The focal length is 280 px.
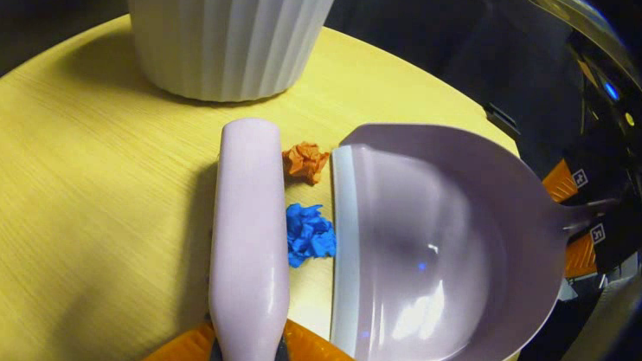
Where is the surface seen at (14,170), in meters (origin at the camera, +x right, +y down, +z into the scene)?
(-0.259, -0.018, 0.127)

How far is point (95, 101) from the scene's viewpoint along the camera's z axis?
19.7 cm

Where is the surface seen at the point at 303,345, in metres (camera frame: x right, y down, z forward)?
(-0.003, 0.087, 0.108)

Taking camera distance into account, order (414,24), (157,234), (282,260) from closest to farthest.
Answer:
(282,260)
(157,234)
(414,24)

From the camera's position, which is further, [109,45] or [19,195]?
[109,45]

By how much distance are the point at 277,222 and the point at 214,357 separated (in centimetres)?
7.7

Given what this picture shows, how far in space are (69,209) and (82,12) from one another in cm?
34.0

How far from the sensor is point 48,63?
20.2 centimetres

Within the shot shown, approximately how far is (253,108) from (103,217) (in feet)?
0.564

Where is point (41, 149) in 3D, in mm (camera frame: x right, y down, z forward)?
(-241, -39, 149)

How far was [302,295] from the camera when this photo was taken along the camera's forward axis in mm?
170

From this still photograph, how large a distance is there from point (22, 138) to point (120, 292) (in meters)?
0.207

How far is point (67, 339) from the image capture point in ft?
0.300

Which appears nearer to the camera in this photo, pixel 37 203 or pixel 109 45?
pixel 37 203

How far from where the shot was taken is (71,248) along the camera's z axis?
0.413 ft

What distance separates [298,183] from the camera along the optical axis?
217 mm

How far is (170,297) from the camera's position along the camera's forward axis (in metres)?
0.139

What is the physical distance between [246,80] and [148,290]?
0.646 feet

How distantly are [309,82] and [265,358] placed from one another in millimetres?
296

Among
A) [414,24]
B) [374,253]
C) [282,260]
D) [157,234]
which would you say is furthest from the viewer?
[414,24]

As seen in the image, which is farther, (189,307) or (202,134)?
(202,134)

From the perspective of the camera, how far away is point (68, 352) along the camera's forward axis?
0.086 meters

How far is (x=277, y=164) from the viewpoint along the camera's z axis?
14.3cm
